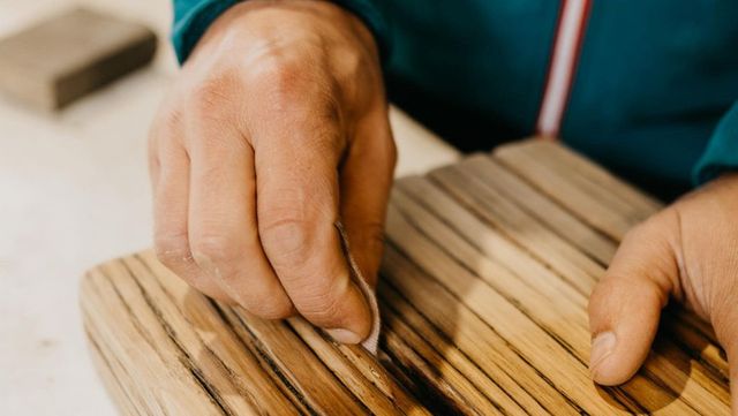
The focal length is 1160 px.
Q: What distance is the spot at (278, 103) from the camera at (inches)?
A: Around 15.4 in.
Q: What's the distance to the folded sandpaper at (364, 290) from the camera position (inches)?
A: 15.4 in from the camera.
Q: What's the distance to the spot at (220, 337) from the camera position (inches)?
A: 15.7 in.
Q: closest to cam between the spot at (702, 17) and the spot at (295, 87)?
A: The spot at (295, 87), it seems.
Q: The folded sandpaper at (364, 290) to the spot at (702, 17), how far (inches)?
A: Somewhere around 7.9 in.
